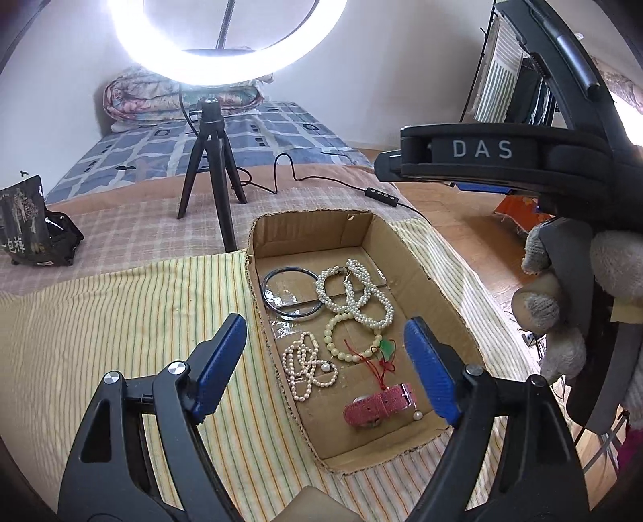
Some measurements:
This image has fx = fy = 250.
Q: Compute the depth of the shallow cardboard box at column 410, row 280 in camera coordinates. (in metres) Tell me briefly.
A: About 0.273 m from the camera.
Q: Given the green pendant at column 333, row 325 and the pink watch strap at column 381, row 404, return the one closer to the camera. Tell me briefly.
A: The pink watch strap, I think.
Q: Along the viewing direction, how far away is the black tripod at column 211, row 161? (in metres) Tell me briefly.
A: Somewhere near 0.265 m.
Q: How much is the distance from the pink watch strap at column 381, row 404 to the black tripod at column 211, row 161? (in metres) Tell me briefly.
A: Around 0.303 m.
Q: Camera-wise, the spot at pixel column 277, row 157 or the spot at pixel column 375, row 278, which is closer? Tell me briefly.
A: The spot at pixel column 375, row 278 is the nearer one.
